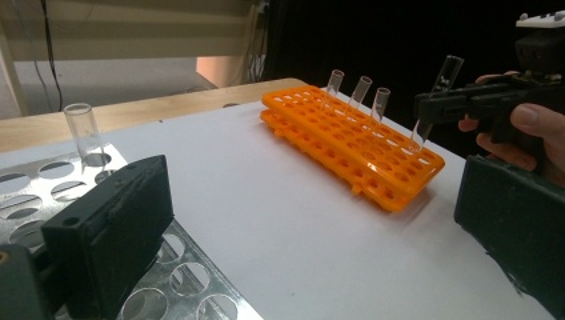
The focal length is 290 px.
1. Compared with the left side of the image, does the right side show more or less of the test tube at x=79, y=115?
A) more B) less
B) less
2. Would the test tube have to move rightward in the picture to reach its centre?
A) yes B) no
A) yes
